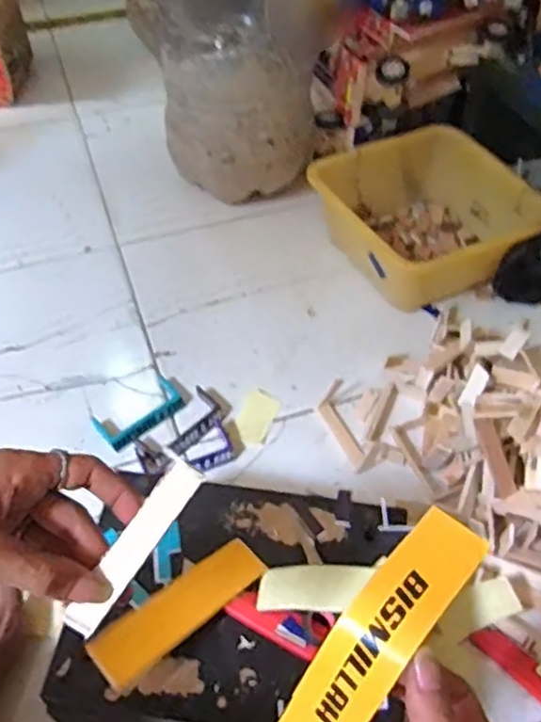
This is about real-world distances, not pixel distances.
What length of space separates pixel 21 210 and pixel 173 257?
28.5 centimetres

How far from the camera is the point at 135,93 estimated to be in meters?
1.348

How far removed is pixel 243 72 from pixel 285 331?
359 millimetres

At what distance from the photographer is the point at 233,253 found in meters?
1.050

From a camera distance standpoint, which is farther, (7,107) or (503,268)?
(7,107)

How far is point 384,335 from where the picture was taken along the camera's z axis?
0.937 m

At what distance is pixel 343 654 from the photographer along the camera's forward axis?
14.51 inches

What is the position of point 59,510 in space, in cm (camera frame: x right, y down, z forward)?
(-11.8, 8.4, 38.6)

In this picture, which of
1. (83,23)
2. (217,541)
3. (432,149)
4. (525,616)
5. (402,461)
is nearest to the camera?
(217,541)

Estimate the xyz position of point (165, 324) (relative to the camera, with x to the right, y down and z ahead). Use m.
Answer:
(-0.147, -0.052, 0.957)

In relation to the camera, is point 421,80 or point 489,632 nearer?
point 489,632

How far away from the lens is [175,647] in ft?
1.793

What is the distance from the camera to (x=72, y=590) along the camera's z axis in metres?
0.362

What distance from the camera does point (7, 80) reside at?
126.6cm

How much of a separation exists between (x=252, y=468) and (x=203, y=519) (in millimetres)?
187

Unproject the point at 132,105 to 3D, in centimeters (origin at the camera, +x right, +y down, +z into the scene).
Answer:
(-26.8, -49.5, 131.9)

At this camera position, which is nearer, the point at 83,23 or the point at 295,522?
the point at 295,522

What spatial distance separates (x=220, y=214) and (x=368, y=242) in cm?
25.6

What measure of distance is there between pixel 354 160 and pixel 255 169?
0.155 metres

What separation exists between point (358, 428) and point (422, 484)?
0.106m

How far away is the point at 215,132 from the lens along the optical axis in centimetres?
101.0

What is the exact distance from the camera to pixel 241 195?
1.091m

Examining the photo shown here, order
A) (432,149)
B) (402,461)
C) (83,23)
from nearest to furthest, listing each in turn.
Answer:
(402,461) < (432,149) < (83,23)
